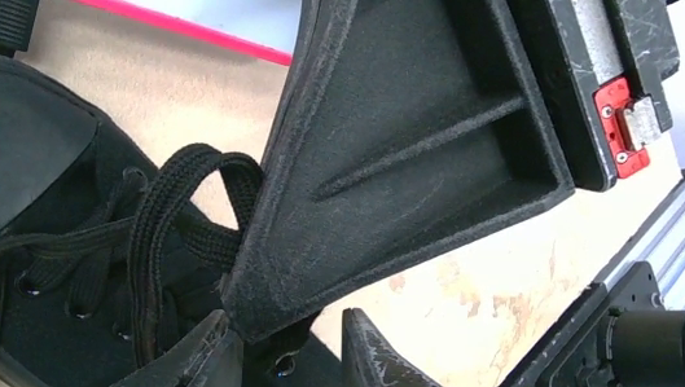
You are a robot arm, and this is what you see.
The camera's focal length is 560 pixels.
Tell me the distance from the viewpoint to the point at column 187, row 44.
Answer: 25.8 cm
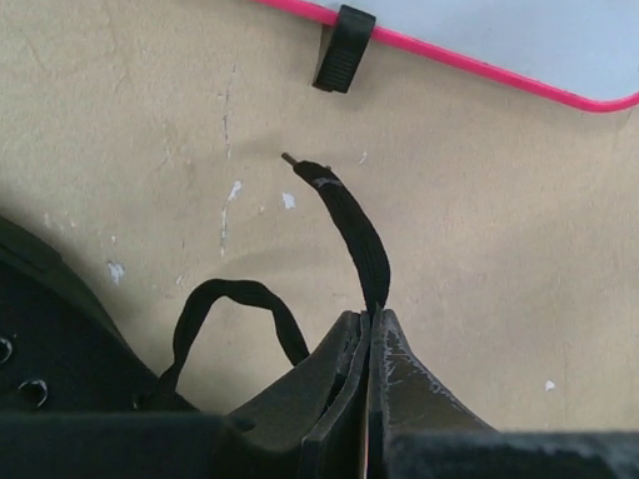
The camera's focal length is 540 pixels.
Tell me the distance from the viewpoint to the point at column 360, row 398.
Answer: 9.3 cm
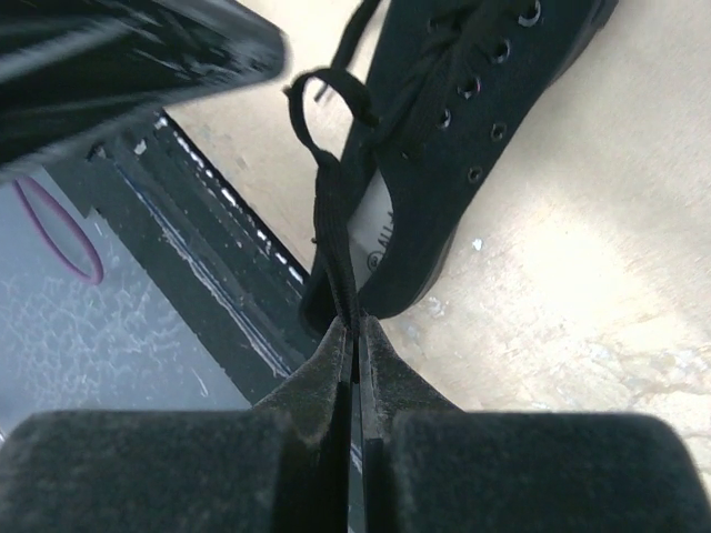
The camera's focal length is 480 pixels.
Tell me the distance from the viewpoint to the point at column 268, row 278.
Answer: 32.9 cm
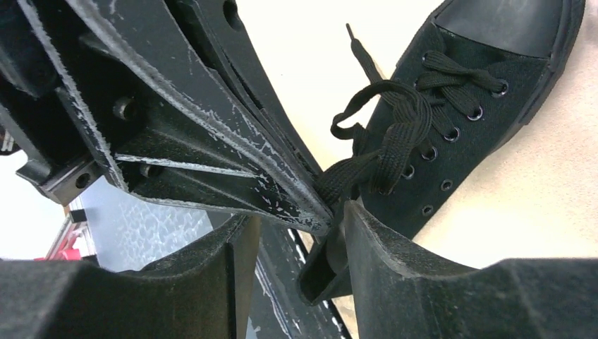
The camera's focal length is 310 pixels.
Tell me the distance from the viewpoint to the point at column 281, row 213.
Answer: 11.7 cm
